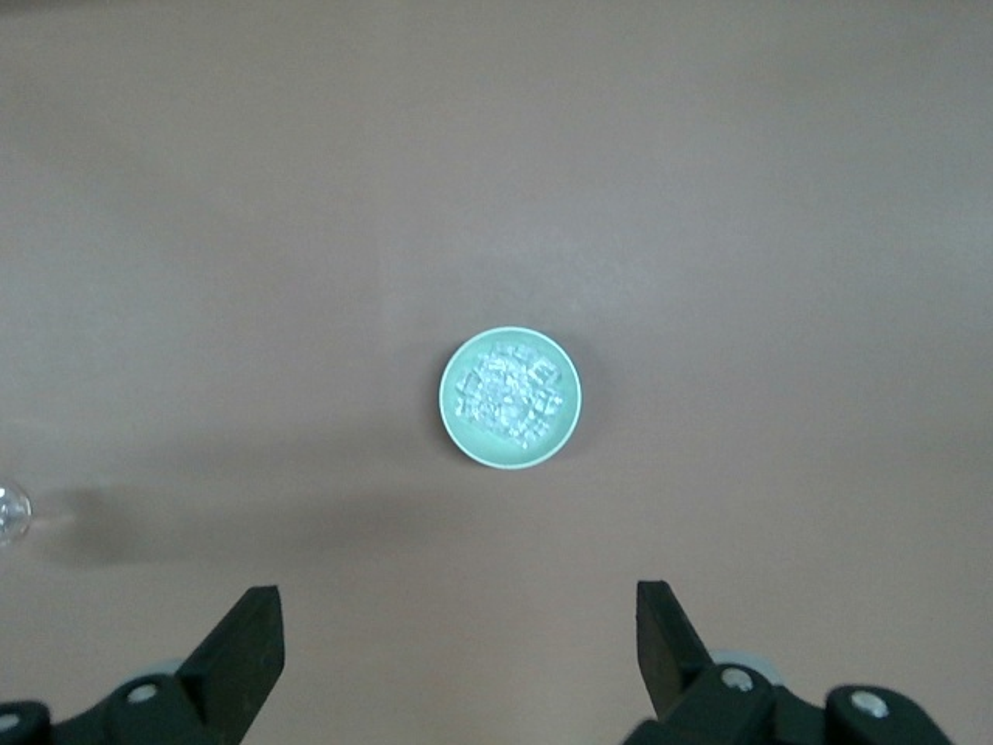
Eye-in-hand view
1. Looking at the bowl at (543, 399), how wide is it? Tell me briefly.
Somewhere near 138 mm.
